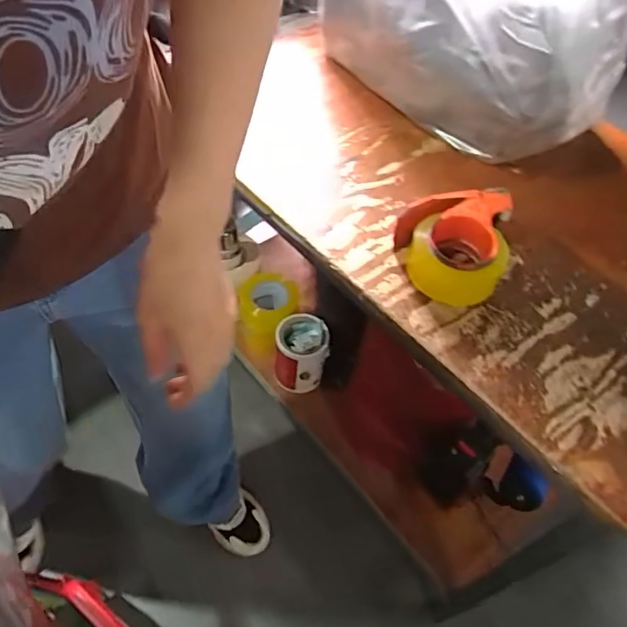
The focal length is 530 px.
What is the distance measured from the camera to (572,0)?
0.64m

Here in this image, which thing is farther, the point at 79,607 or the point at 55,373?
the point at 79,607

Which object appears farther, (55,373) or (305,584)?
(305,584)

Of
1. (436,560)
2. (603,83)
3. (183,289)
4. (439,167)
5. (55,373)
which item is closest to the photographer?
(183,289)

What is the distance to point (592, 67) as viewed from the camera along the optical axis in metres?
0.71

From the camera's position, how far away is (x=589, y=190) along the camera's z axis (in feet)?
2.73

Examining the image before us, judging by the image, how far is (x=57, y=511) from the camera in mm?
1052

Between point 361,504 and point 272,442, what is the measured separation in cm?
24.7

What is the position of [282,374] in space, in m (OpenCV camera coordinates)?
(-0.065, 0.130, 1.131)

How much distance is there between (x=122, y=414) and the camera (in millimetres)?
1091

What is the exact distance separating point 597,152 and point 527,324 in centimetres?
40.4

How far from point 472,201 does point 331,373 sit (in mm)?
522

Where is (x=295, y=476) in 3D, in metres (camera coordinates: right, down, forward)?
(-0.038, 0.351, 1.146)

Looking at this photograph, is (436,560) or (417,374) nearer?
(417,374)

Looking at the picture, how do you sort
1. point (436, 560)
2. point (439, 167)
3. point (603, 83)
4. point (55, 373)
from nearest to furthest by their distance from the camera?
point (55, 373)
point (603, 83)
point (439, 167)
point (436, 560)

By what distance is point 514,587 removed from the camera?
38.16 inches

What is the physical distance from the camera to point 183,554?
3.577ft

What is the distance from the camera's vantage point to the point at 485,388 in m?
0.58

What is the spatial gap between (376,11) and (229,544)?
0.97m

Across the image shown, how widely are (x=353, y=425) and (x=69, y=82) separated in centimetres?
92.4

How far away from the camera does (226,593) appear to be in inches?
41.78

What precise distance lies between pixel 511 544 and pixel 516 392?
566mm

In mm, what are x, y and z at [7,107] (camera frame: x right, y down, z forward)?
(-116, -78, 202)
